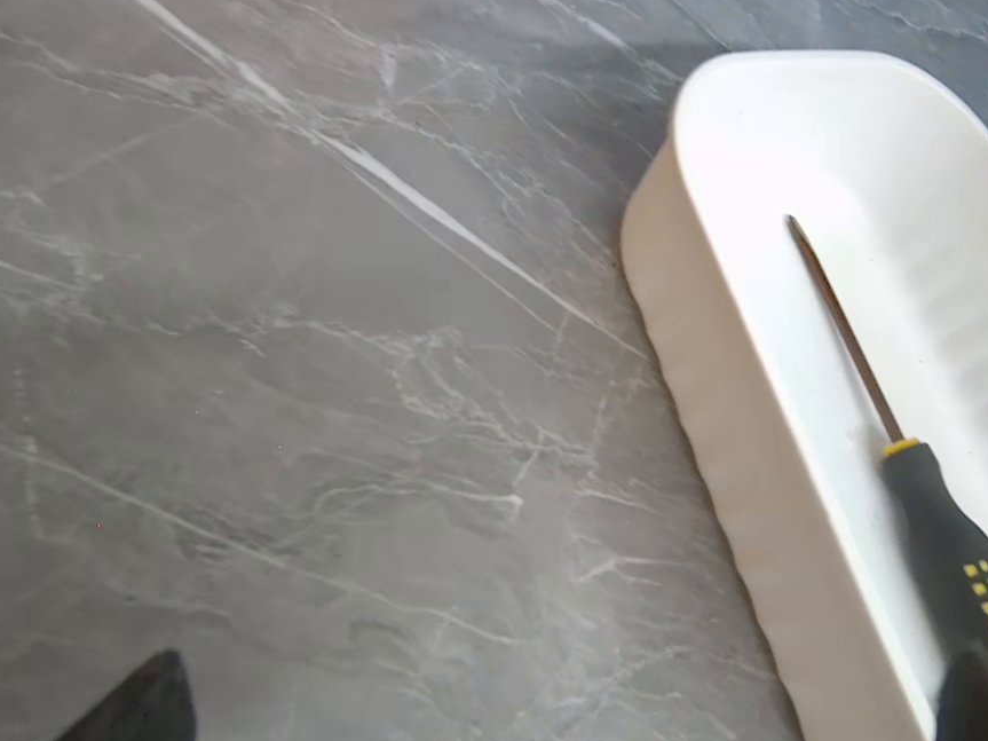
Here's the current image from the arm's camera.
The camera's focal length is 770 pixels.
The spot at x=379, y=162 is 0.000 metres above the table.
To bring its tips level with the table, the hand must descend 0.123 metres.
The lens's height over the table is 0.221 metres.
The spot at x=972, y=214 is 0.046 metres above the table.
